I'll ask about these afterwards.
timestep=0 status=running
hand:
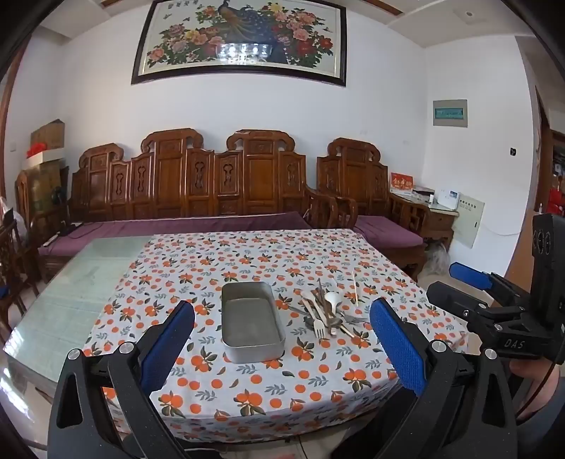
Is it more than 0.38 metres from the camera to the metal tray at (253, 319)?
Yes.
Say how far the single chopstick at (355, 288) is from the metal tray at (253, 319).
roughly 0.33 metres
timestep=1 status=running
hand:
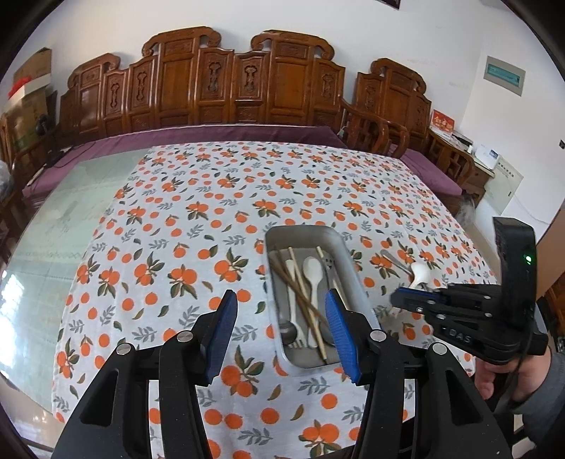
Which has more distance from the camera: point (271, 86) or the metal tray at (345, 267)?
That's point (271, 86).
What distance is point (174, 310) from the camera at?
Looks like 0.27 metres.
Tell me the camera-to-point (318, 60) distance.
It's about 1.01 metres away.
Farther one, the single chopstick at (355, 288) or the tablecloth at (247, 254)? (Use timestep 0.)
The tablecloth, I'd say.
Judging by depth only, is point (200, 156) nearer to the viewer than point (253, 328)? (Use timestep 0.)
No.
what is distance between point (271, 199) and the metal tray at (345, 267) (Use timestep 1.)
0.23 metres
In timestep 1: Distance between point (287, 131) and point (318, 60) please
It comes to 0.57 metres.
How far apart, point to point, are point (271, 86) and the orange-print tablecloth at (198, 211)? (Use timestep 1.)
Just about 1.11 metres.
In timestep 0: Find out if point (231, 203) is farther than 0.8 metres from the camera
Yes.
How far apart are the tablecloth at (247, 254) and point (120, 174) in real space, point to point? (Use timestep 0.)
I'd say 1.43 metres.
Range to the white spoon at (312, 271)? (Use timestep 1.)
Roughly 0.33 metres.
